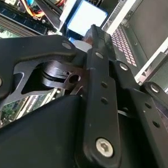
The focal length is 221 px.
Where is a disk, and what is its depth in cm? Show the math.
Position in the image: (84, 16)
Opposite edges: (78, 34), (95, 6)
Span in pixels = sqrt((95 - 78)**2 + (34 - 6)**2) = 33 px
Real span ~ 2.7 cm
Depth = focal length * real span / span in pixels = 221 * 2.7 / 33 = 18.1 cm
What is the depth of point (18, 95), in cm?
10.0
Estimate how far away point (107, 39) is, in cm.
15.2
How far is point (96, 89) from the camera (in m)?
0.088
